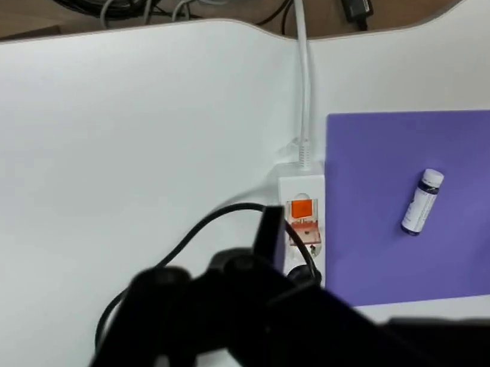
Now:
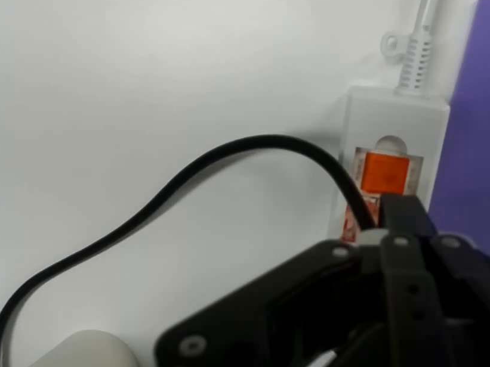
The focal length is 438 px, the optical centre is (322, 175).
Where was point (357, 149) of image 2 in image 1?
[287, 201]
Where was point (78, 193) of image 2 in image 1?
[134, 250]
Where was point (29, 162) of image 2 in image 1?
[101, 240]
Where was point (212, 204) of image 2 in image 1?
[213, 236]
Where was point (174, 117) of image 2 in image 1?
[183, 198]
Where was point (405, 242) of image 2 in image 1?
on the gripper
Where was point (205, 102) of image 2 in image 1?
[199, 188]
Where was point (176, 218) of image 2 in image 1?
[194, 249]
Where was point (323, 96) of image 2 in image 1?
[262, 172]
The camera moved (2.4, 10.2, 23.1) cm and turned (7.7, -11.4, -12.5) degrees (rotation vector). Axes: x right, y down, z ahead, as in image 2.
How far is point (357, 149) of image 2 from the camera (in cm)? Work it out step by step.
Same point in image 1: (287, 201)
Lens distortion: small
Corrected for the turn = (287, 201) rotated by (-7.7, 11.4, 12.5) degrees = (363, 262)
Disparity in y = 262 − 149 = 113 px
Pixels from centre = 262 − 175 = 87 px
Depth = (focal length × move down − pixels from centre × move ahead) / disparity = (438 × 10.2 − 87 × 23.1) / 113 = (4467.6 − 2009.7) / 113 = 2457.9 / 113 = 21.8 cm
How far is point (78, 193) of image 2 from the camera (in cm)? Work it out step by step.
Same point in image 1: (134, 250)
Lens distortion: small
Corrected for the turn = (134, 250) rotated by (-7.7, 11.4, 12.5) degrees = (209, 273)
Disparity in x = 209 − 78 = 131 px
Pixels from centre = 209 − 322 = -113 px
Depth = (focal length × move right − pixels from centre × move ahead) / disparity = (438 × 2.4 − (-113) × 23.1) / 131 = (1051.2 − (-2610.3)) / 131 = 3661.5 / 131 = 28.0 cm
